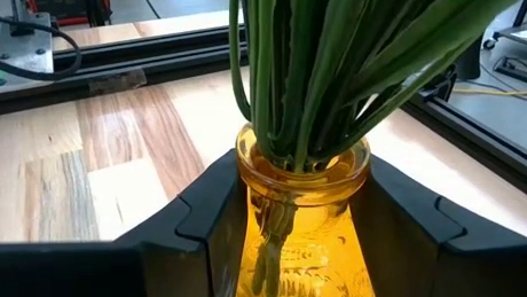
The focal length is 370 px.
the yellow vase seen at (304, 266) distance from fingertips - 0.028 m
